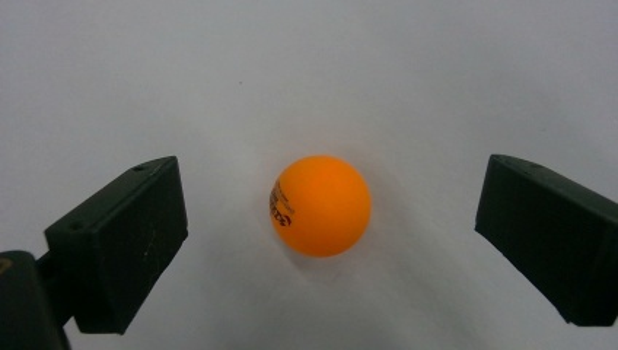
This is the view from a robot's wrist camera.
Q1. Report the depth value at point (86,318).
A1. Approximately 60 millimeters.

Q2. How far is point (66,66) from where the picture was taken?
A2. Approximately 158 millimeters.

Q3. How far is point (86,318) located from point (443,25)?
A3. Approximately 179 millimeters.

Q4. how far away is point (443,25) from the camera in this shot
A4. Approximately 157 millimeters.

Q5. How far is point (475,136) from where the picture was taken?
A5. Approximately 150 millimeters.

